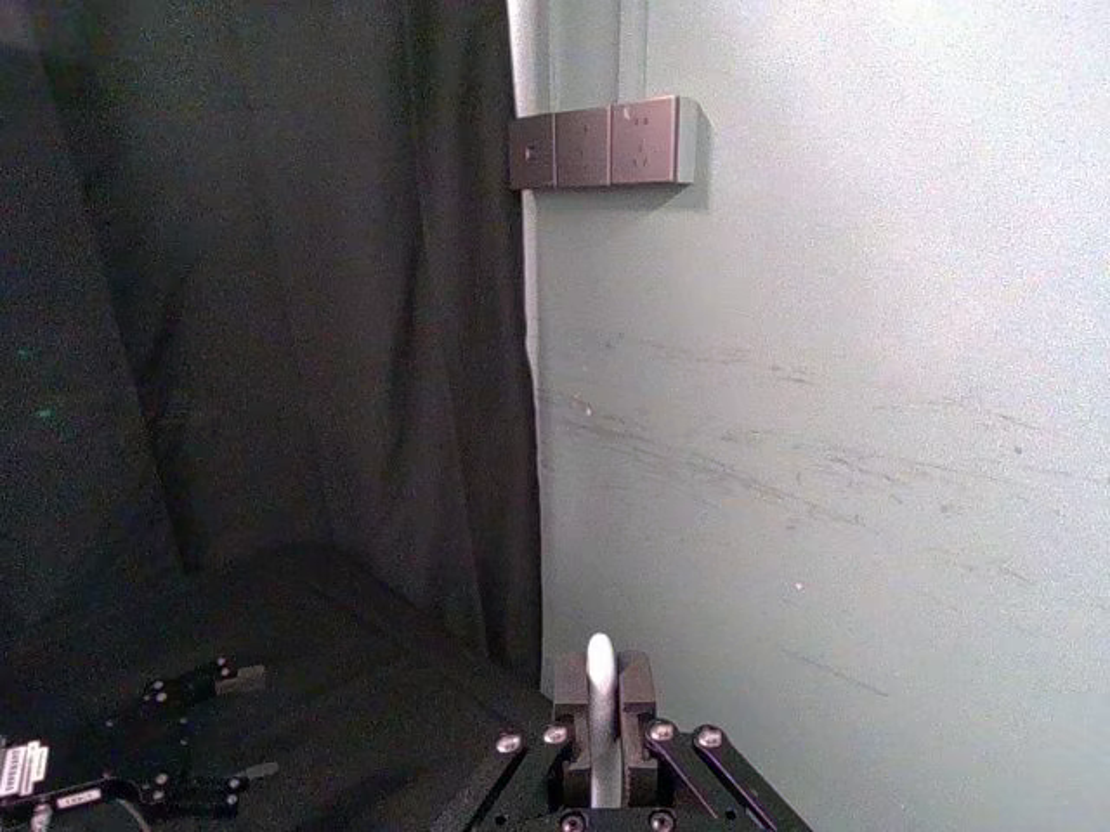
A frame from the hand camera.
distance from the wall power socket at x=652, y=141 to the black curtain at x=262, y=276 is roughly 47.6 cm
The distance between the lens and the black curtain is 80.9 cm.
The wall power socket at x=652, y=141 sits 72.3 cm from the camera.
